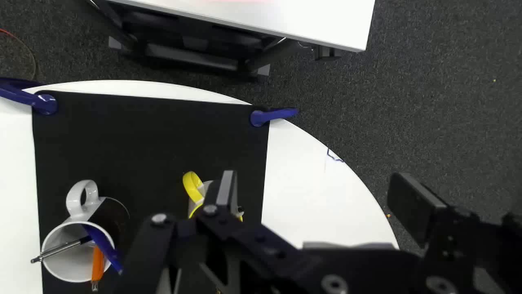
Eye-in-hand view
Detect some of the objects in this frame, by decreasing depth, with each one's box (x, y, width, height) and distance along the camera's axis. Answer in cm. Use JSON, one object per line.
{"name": "white table", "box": [0, 80, 398, 214], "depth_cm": 55.1}
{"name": "white table", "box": [109, 0, 265, 51], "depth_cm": 49.5}
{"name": "blue clamp", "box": [250, 108, 48, 19], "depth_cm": 49.2}
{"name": "black mat", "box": [33, 91, 235, 203], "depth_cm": 46.7}
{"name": "white mug", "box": [42, 180, 87, 103], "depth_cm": 41.7}
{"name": "blue clamp", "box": [0, 83, 57, 32], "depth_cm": 41.5}
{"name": "blue marker", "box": [83, 225, 40, 49], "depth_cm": 38.9}
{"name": "orange pen", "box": [91, 246, 13, 46], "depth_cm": 38.6}
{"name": "silver pen", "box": [31, 236, 61, 27], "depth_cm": 38.4}

